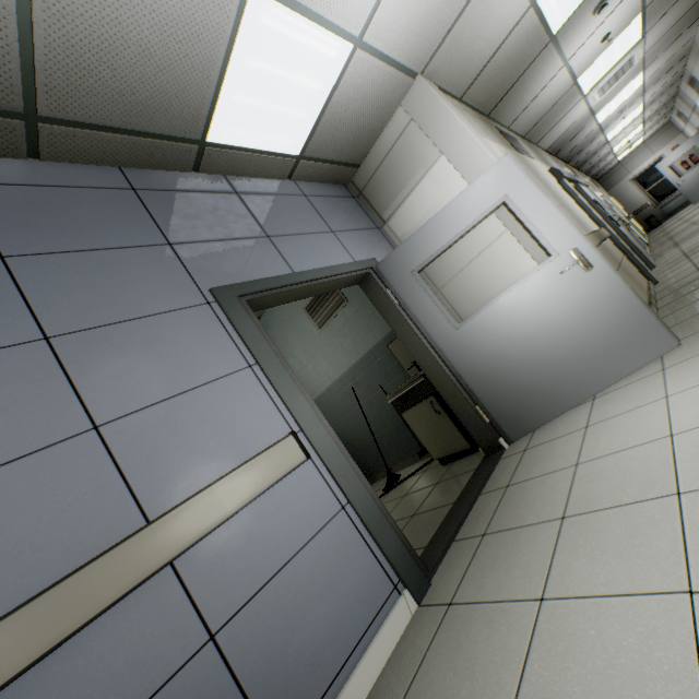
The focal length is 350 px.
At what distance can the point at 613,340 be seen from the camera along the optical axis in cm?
276

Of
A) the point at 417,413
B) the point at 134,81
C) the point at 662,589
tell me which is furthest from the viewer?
the point at 417,413

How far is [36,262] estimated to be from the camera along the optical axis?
1749 millimetres

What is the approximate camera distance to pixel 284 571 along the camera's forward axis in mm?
1628

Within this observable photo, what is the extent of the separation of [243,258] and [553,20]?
4.52m

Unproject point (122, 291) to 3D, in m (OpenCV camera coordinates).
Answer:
(-1.25, -0.32, 1.92)

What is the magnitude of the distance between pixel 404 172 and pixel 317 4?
173cm

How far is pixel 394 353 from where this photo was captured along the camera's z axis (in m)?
4.47

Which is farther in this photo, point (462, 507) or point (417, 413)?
point (417, 413)

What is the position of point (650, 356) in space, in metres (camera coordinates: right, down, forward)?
(2.32, 0.05, 2.69)

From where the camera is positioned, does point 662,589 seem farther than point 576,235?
No

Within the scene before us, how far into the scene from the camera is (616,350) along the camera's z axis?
2758mm

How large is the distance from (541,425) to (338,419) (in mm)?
3221

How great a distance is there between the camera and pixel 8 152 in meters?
1.94

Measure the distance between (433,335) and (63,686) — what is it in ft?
9.66

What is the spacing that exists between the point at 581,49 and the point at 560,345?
486 centimetres

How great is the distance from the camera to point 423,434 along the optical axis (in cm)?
384

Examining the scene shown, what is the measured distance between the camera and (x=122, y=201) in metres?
2.24

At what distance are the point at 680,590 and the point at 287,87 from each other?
347cm

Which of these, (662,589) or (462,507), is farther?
(462,507)

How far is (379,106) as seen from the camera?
341cm

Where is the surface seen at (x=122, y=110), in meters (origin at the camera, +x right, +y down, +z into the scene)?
(-1.37, -1.44, 2.11)

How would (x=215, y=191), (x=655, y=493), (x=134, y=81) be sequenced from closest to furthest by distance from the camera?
(x=655, y=493), (x=134, y=81), (x=215, y=191)
